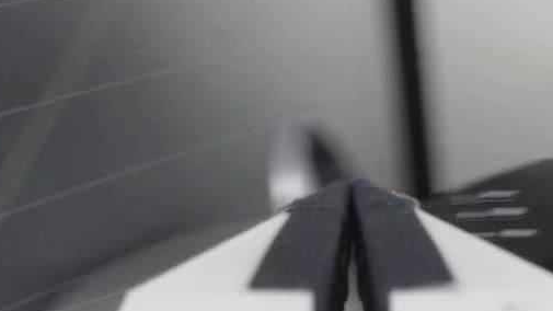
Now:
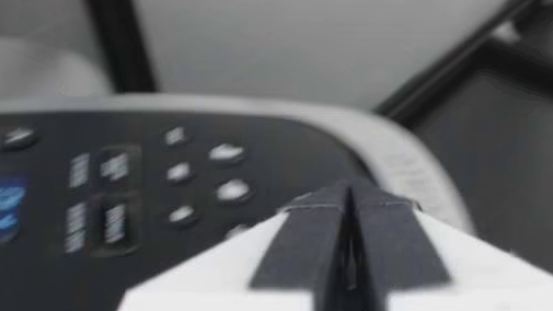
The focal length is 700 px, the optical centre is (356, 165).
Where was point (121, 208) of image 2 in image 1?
hidden
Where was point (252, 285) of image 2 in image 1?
on the gripper
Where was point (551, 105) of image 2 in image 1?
out of view
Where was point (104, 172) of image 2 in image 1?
hidden
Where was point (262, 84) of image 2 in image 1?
hidden
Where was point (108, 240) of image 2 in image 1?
out of view
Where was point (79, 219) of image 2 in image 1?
hidden
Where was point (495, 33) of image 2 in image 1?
out of view
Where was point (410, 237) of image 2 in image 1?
on the gripper
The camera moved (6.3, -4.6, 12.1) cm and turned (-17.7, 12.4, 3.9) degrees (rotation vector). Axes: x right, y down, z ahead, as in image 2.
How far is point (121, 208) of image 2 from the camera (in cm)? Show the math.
Same point in image 1: hidden, so can't triangulate
Depth by eye ≈ 17.0 cm
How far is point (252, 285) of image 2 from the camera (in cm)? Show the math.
Same point in image 1: it moves with the camera, so can't triangulate
Depth by eye ≈ 7.1 cm
